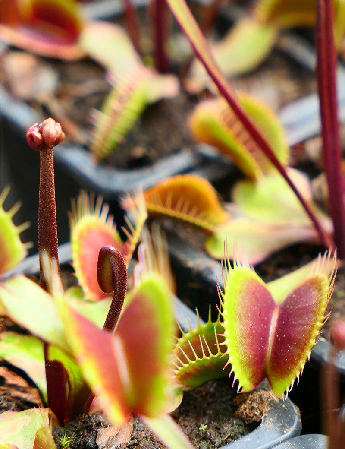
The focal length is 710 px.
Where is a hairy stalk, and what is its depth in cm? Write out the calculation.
Location: (48, 244)
Opposite edges: (44, 121), (62, 424)
Span in the image = sqrt((62 - 44)**2 + (424 - 121)**2) = 304 px
True span ~ 5.8 cm
Depth = focal length * true span / span in the image = 710 * 5.8 / 304 = 13.5 cm
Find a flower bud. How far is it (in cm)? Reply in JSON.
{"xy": [45, 134], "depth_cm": 12.4}
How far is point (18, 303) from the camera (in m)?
0.139
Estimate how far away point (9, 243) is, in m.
0.158
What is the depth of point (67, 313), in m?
0.119
